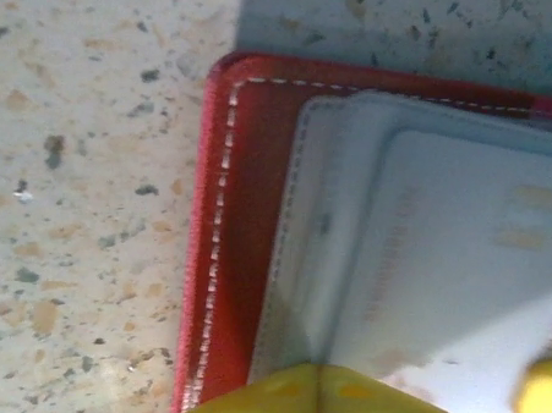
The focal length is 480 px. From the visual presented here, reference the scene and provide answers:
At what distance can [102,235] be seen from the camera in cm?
6.8

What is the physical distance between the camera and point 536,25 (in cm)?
9.0

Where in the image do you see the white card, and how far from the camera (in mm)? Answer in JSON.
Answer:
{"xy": [507, 266], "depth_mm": 83}

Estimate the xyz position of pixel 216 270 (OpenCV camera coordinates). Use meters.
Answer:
(-0.009, 0.010, 0.075)

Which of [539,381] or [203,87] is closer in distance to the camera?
[203,87]

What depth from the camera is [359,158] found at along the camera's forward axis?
0.232 feet

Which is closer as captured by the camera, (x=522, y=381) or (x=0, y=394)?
(x=0, y=394)

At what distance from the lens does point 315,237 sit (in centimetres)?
7.6

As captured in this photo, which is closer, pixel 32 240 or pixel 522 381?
pixel 32 240

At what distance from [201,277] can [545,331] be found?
66 millimetres

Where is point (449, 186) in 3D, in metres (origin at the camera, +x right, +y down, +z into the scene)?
(0.028, -0.003, 0.075)

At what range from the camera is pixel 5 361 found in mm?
70

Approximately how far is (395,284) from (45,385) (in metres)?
0.06

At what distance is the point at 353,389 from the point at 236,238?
31 mm

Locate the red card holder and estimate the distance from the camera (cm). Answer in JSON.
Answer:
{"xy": [241, 205], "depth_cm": 7.2}

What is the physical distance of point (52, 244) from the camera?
6.6 cm

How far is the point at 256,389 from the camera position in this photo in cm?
7.7

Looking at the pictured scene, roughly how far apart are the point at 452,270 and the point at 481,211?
0.01 m

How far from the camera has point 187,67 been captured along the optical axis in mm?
64
